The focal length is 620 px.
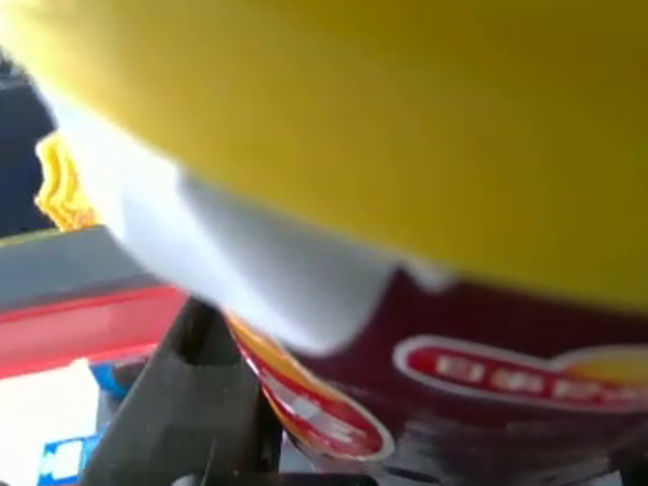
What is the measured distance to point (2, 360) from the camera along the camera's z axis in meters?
0.367

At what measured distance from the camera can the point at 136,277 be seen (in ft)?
1.182

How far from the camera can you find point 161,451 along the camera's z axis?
7.5cm

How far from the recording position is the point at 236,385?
82mm

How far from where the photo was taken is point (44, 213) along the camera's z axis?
0.369 m

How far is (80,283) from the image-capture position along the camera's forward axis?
0.362m

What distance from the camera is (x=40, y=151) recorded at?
0.334 metres

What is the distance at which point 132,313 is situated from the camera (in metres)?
0.357

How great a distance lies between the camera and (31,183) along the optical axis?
352mm
